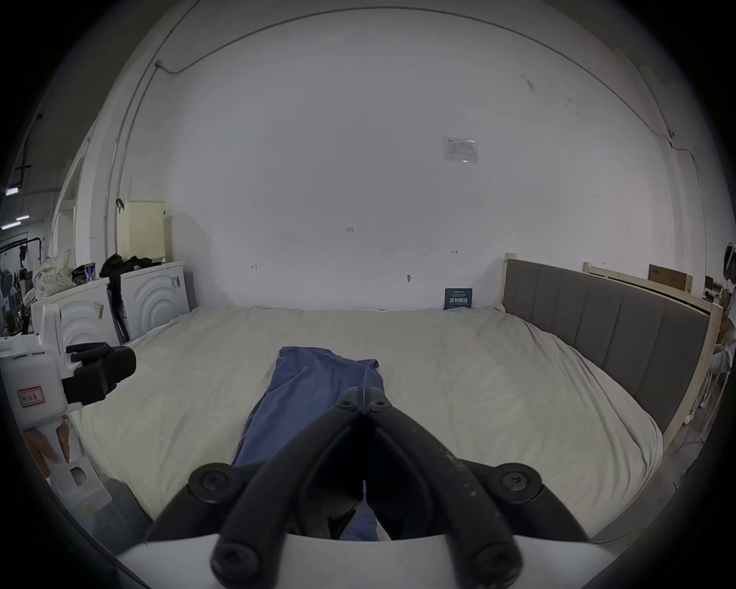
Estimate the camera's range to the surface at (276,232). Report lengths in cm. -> 122.9 cm
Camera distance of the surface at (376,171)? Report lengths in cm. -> 111.4 cm
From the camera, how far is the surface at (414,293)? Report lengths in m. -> 1.257 m
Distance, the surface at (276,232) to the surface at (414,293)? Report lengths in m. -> 0.912 m
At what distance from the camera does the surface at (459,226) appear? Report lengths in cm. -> 115.4 cm
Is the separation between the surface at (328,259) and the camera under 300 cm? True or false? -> true
